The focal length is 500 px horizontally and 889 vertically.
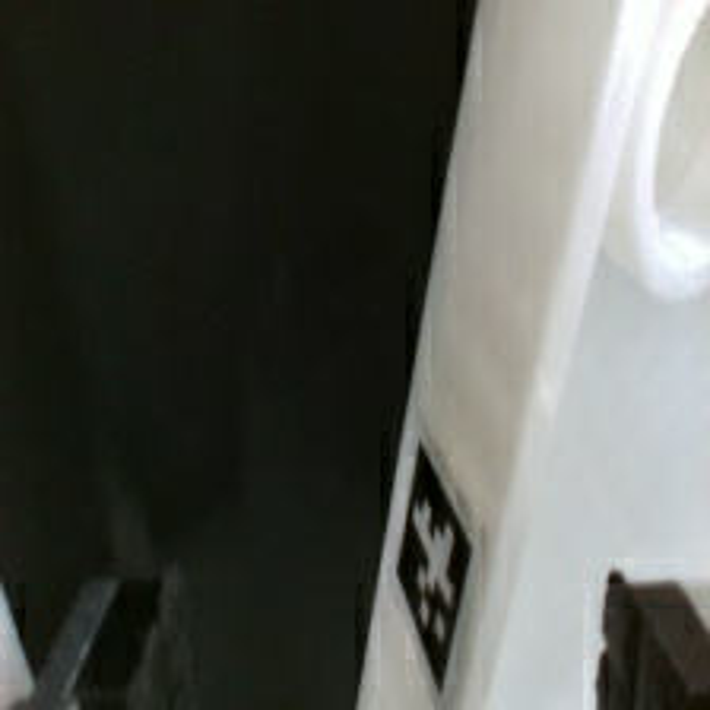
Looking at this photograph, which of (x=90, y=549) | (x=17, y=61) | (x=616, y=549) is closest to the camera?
(x=17, y=61)

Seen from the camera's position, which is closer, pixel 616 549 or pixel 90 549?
pixel 90 549

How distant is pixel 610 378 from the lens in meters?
0.12

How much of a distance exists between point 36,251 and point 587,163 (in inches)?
3.06

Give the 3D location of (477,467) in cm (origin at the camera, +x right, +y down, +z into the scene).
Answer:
(2.0, 1.1, 8.6)

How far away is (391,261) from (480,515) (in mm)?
31

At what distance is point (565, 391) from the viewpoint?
4.73 inches

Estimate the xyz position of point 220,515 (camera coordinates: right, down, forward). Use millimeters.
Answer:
(-27, 18, 95)

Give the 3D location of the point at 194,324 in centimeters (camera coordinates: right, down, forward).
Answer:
(-2.8, -0.2, 8.4)

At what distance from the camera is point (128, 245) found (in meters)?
0.08

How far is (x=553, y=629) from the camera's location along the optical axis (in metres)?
0.14

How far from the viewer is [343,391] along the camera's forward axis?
9.9 centimetres

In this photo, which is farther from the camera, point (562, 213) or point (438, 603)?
point (438, 603)

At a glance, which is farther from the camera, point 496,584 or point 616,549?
point 616,549

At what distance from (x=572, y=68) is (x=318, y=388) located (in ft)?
0.17

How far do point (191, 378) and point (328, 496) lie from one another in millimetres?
32

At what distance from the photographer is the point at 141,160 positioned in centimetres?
7.4

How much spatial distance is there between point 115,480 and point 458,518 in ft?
0.20

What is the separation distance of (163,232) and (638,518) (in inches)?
5.35

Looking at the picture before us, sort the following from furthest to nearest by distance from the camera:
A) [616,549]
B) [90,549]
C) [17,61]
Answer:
[616,549] > [90,549] > [17,61]

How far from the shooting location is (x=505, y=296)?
0.266 feet

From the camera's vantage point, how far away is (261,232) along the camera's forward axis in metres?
0.08

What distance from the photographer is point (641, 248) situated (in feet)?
0.26
